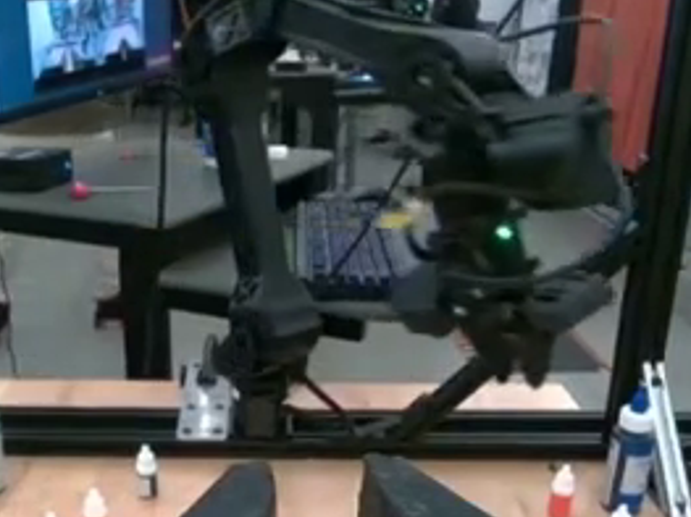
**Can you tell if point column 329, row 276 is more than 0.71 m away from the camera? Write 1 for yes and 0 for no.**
1

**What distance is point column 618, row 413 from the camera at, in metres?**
0.84 m

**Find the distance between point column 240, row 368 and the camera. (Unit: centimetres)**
80 cm

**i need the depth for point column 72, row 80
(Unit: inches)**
54 in

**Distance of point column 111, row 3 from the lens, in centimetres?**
146 cm

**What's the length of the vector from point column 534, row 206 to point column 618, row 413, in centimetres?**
32 cm

